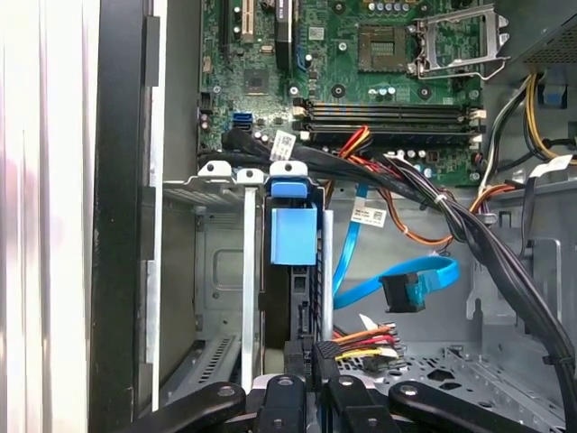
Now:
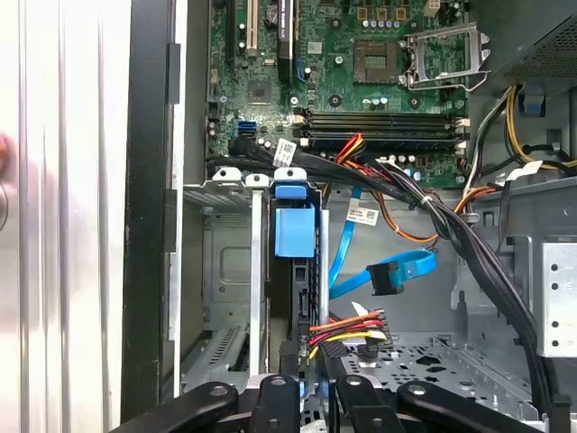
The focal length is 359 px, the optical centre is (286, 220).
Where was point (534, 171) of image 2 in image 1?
[562, 167]
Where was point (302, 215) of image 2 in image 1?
[302, 215]
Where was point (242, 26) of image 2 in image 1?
[237, 9]
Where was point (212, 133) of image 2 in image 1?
[204, 125]
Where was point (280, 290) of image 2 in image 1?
[277, 302]
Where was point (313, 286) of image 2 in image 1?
[314, 295]
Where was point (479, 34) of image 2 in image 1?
[496, 17]
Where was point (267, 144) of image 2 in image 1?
[264, 138]
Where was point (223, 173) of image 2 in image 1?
[210, 168]
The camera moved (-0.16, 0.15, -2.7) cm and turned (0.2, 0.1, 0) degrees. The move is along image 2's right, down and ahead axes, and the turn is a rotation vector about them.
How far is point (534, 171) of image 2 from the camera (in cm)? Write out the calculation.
Same point in image 1: (562, 167)
Lens distortion: small
Corrected for the turn = (562, 167) rotated by (-0.2, -0.1, 0) degrees = (561, 168)
Shift in x = 561 - 534 = 27 px
Pixels from centre = 561 - 286 = 275 px
Depth = (focal length * move right - pixels from centre * move ahead) / shift = (359 * (-0.16) - 275 * (-2.7)) / 27 = (-57.44 - (-742.5)) / 27 = 685.06 / 27 = 25.4 cm
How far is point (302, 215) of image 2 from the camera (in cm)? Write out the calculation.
Same point in image 1: (302, 215)
Lens distortion: small
Corrected for the turn = (302, 215) rotated by (-0.2, -0.1, 0) degrees = (301, 216)
Shift in x = 301 - 302 = -1 px, too small to triangulate
Depth ~ 19.3 cm
